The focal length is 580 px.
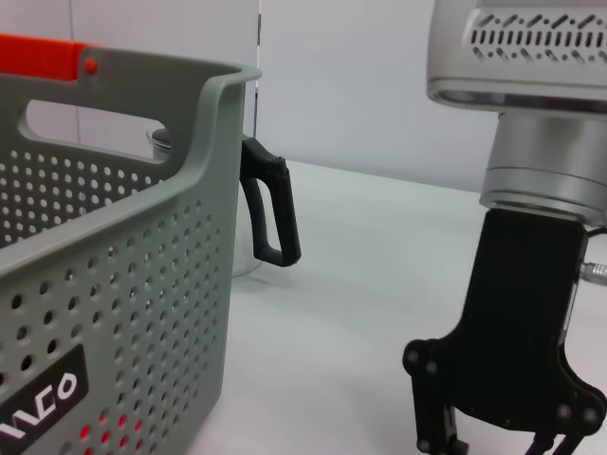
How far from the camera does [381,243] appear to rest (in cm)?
61.1

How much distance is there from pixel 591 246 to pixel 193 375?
0.522m

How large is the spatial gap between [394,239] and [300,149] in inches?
12.85

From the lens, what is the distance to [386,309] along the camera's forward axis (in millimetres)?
477

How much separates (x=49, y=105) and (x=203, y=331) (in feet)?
1.053

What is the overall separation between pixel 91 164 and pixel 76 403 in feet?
0.663

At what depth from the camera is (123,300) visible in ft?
0.705

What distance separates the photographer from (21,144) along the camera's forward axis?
377 mm

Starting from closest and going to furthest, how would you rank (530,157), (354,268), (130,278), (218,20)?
(130,278)
(530,157)
(354,268)
(218,20)

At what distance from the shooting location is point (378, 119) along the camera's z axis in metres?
0.847

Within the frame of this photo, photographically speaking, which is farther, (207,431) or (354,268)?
(354,268)

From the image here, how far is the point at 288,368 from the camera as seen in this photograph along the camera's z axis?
0.392 metres

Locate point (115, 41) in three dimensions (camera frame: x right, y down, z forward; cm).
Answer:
(-18.1, -18.9, 57.9)

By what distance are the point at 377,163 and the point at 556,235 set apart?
62.9 cm

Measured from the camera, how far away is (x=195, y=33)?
2.319 feet

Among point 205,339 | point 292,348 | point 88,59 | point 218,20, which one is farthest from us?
point 218,20

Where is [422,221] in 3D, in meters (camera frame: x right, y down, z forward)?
(0.148, -0.012, 0.684)

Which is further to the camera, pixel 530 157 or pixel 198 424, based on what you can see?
pixel 198 424

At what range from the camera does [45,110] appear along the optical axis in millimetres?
510

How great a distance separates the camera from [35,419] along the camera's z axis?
0.182 m

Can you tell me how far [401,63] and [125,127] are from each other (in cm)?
40.0

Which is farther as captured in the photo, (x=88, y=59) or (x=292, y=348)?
(x=292, y=348)

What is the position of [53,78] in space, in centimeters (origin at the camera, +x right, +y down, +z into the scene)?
(-14.8, -9.3, 35.4)
